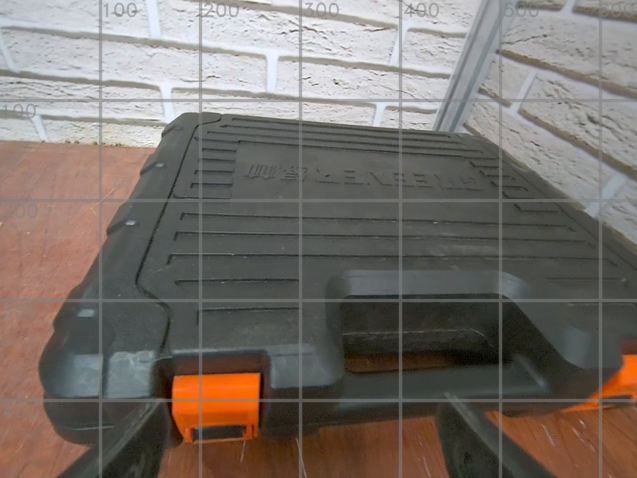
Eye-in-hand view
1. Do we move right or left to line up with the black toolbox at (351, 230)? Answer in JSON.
{"value": "right"}
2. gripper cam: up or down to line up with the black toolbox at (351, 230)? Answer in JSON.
{"value": "up"}
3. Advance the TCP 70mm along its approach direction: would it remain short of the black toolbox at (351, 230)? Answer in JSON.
{"value": true}
